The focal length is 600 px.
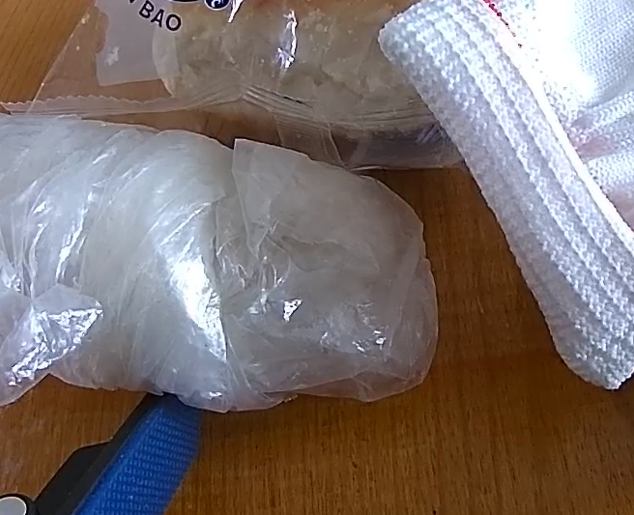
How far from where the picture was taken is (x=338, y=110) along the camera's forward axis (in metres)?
0.12

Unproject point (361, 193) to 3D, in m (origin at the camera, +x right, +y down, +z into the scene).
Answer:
(0.008, -0.011, 0.106)

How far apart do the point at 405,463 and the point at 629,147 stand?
7.1 centimetres

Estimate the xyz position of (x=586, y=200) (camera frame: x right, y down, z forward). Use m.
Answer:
(0.039, -0.008, 0.081)

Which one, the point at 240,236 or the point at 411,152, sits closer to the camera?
the point at 240,236

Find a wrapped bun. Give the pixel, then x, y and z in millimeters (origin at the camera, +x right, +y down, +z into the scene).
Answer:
(300, 5), at (-5, -50, 113)

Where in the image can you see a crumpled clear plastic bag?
(135, 266)

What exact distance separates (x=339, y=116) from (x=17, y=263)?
0.220 ft

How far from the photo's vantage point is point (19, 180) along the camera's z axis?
9.6cm

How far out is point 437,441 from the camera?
111 millimetres

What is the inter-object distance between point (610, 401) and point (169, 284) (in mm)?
87

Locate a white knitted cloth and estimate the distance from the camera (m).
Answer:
(619,121), 0.083 m

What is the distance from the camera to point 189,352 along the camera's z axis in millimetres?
95

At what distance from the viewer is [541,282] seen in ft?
0.28

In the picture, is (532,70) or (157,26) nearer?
(532,70)

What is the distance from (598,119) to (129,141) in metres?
0.08

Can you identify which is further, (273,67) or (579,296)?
(273,67)

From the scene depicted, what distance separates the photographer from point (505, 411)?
0.11m

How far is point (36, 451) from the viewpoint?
0.12 metres

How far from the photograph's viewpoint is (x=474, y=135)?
83mm
